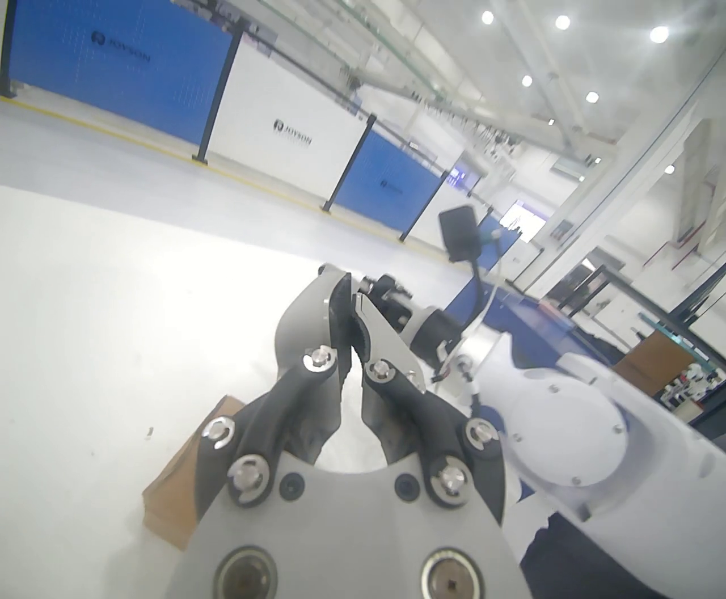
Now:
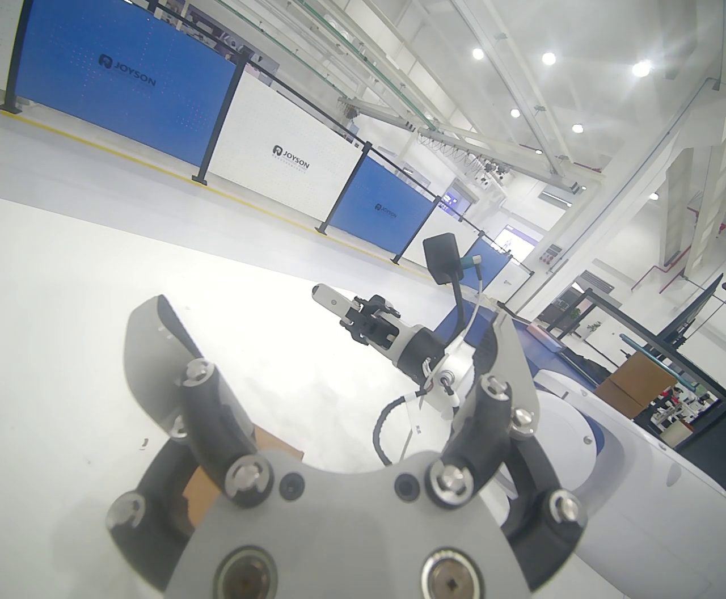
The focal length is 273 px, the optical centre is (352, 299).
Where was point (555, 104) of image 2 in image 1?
[569, 71]
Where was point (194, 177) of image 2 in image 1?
[194, 156]
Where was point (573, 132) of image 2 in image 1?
[587, 101]
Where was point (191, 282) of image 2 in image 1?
[193, 264]
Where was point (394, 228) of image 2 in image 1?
[400, 205]
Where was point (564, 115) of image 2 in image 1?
[579, 83]
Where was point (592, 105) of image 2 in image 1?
[608, 72]
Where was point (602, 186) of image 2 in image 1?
[617, 158]
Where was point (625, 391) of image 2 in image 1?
[642, 372]
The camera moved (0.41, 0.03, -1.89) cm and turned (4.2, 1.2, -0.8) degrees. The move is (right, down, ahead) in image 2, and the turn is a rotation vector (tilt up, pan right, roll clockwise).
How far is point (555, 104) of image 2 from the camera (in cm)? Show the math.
Match in image 1: (569, 71)
Lens distortion: too large to triangulate
Depth by eye: about 502.0 cm
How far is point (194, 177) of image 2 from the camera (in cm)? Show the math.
Match in image 1: (194, 156)
Lens distortion: small
With the camera's turn undone = (194, 156) rotated by (-4.2, -1.2, 0.8) degrees = (194, 177)
Shift in x = 194 - 194 = 0 px, too small to triangulate
Depth by eye: about 267.0 cm
